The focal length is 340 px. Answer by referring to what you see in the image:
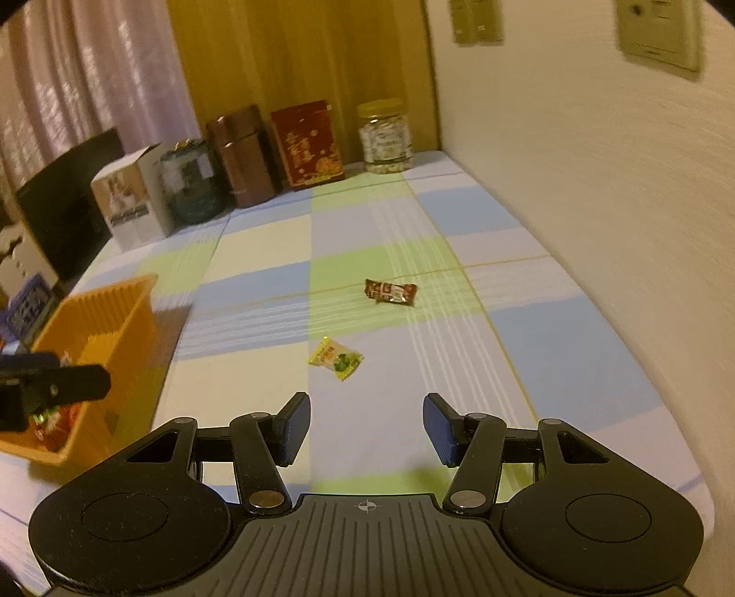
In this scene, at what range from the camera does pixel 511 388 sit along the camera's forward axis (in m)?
0.26

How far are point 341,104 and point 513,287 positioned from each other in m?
0.53

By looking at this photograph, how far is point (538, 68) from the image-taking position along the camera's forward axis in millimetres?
272

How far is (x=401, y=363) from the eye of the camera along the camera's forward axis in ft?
0.97

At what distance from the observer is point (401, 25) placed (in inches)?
19.72

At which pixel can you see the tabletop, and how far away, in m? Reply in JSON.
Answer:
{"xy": [528, 276], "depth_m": 0.352}

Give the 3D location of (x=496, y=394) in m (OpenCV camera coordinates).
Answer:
(0.104, 0.060, 0.257)

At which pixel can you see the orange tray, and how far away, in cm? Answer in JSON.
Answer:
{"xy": [106, 322], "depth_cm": 39.9}

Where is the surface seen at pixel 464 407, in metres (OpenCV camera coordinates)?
(0.077, 0.069, 0.255)

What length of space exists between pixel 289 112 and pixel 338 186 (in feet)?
0.57

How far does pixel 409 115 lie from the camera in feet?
2.11

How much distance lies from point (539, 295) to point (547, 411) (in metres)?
0.14

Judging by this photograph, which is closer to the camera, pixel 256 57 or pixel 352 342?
pixel 352 342

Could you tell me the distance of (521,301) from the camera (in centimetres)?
32.6

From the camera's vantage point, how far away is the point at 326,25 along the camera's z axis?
488 millimetres

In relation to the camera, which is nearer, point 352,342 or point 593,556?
point 593,556

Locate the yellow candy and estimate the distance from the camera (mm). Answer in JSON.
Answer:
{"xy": [336, 358], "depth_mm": 312}

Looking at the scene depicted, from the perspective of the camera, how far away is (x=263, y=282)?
42.7cm

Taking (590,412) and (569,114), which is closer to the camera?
(590,412)

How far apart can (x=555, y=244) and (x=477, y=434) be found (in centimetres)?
36.5
